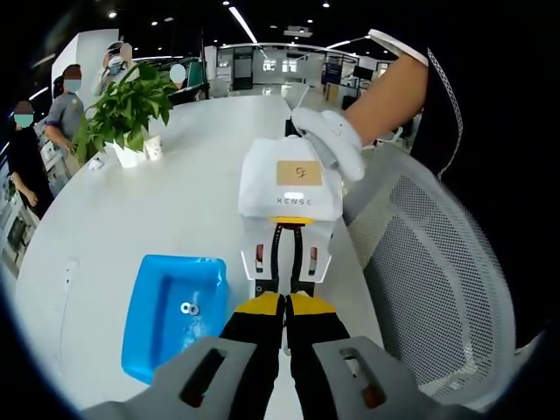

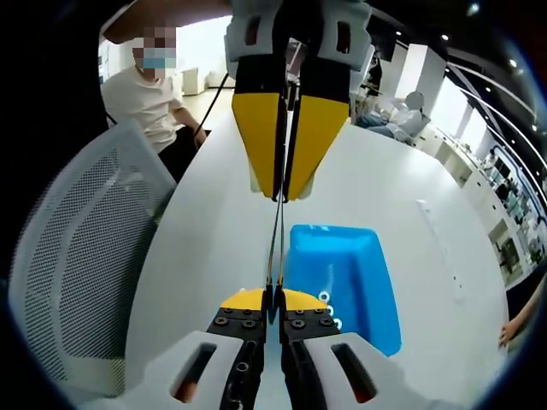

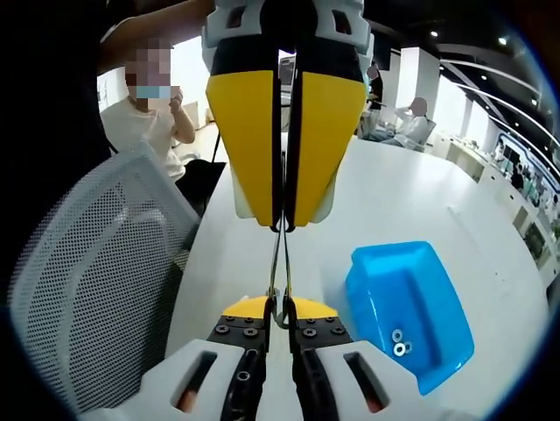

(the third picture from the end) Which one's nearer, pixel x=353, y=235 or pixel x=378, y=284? pixel x=378, y=284
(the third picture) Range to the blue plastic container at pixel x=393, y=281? ~19.9 cm
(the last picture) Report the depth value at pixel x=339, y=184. ~38.1 cm
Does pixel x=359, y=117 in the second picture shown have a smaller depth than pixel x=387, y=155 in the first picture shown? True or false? false
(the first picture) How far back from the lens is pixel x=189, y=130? ~69.7 cm
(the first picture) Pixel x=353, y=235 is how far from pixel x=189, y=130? ~78.0 cm
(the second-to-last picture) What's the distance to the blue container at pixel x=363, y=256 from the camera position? ~22.9 cm
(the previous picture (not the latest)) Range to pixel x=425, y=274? ~23.6 cm
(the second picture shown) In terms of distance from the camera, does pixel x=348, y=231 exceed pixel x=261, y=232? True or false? false
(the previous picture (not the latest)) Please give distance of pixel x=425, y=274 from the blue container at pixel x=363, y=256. ~16.6 cm
